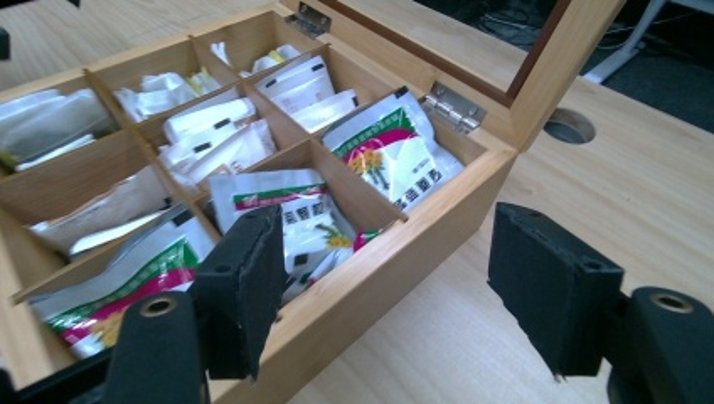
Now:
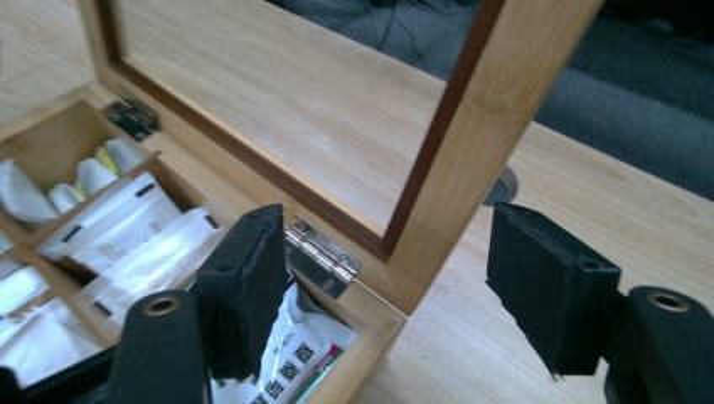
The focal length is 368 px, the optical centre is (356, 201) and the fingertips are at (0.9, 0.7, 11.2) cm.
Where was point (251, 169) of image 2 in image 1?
[404, 49]
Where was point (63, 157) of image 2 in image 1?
[247, 53]
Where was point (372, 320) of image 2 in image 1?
[493, 148]
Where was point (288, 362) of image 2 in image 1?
[423, 178]
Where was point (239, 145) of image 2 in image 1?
[395, 34]
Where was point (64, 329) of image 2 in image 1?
[261, 143]
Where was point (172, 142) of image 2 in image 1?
[338, 39]
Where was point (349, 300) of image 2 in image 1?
[476, 135]
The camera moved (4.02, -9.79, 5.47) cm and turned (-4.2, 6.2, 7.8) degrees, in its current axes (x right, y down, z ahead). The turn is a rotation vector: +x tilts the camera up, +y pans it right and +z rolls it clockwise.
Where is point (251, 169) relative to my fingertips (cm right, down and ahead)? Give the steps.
In image 1: (404, 49)
Lens distortion: small
Corrected for the turn = (404, 49) rotated by (4.2, -6.2, -7.8) degrees = (341, 15)
Parallax in y = 15 − 169 = -154 px
Pixels from centre = 15 − 201 = -186 px
Depth = (focal length × move down − pixels from centre × move ahead) / parallax = (368 × (-9.79) − (-186) × 5.47) / (-154) = (-3602.72 − (-1017.42)) / (-154) = -2585.3 / (-154) = 16.8 cm
Right of the camera = (x − centre x) × depth / focal length = (251 − 356) × 16.8 / 368 = -4.8 cm
Down from the camera = (y − centre y) × depth / focal length = (169 − 201) × 16.8 / 368 = -1.5 cm
From the fingertips = (right, down, depth) − fingertips = (-4.8, -1.5, 16.8) − (0.9, 0.7, 11.2) = (-5.7, -2.2, 5.6) cm
Between the fingers? no
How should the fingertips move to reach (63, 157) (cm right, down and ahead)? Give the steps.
In image 1: (247, 53)
Lens distortion: small
Corrected for the turn = (247, 53) rotated by (4.2, -6.2, -7.8) degrees = (175, 34)
Parallax in y = 34 − 157 = -123 px
Pixels from centre = 34 − 201 = -167 px
Depth = (focal length × move down − pixels from centre × move ahead) / parallax = (368 × (-9.79) − (-167) × 5.47) / (-123) = (-3602.72 − (-913.49)) / (-123) = -2689.23 / (-123) = 21.9 cm
Right of the camera ≈ -17.7 cm
Down from the camera ≈ -2.7 cm
From the fingertips = (right, down, depth) − fingertips = (-17.7, -2.7, 21.9) − (0.9, 0.7, 11.2) = (-18.6, -3.4, 10.7) cm
Between the fingers? no
